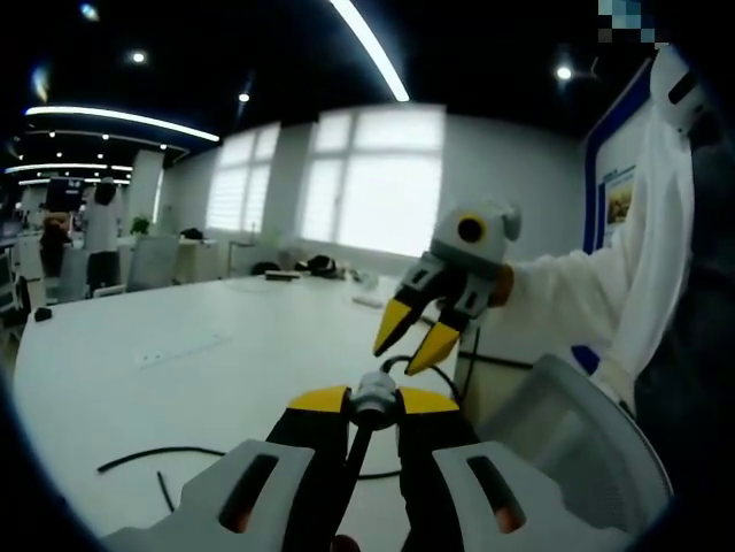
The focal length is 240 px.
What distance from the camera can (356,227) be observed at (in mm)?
2616

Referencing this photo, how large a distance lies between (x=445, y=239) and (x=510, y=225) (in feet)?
0.229

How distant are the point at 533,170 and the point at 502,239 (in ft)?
8.140

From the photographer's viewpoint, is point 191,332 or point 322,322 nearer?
point 191,332

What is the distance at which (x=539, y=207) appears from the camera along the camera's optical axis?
1.907 meters

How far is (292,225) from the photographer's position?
2.875 metres

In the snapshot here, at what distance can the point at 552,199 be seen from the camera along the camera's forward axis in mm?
1831

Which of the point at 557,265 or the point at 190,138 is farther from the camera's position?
the point at 190,138

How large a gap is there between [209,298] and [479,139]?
262.0cm

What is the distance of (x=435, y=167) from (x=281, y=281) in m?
1.876

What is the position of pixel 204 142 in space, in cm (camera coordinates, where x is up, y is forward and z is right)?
(261.2, 330.1, -317.2)

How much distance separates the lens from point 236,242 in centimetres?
304.4

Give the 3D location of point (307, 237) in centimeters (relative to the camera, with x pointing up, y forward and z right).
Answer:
(49.5, 282.3, -76.4)

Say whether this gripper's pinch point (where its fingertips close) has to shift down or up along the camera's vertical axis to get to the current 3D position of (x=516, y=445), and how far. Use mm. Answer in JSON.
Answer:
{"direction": "down", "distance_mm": 141}

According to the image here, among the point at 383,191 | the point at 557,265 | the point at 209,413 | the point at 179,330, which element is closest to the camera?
the point at 557,265

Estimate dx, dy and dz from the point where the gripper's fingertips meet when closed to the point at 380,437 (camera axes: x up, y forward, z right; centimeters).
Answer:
(-20.8, 23.1, 1.3)

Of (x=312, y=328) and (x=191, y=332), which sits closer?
(x=191, y=332)

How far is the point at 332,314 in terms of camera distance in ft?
3.138

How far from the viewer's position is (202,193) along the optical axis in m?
3.459

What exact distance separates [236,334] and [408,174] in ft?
7.489

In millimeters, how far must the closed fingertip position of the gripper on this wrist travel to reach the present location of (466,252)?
162

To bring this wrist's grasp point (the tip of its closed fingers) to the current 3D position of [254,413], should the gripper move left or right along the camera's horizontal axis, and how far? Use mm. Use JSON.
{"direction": "left", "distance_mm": 207}

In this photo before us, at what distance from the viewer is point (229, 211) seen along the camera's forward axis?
3.239 metres

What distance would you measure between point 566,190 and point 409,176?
67.05 inches

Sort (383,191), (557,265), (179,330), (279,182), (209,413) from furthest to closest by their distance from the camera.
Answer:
(279,182), (383,191), (179,330), (209,413), (557,265)

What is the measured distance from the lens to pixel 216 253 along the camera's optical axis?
283.6 centimetres

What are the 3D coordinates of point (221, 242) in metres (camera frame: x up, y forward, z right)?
(0.575, 3.269, -2.347)
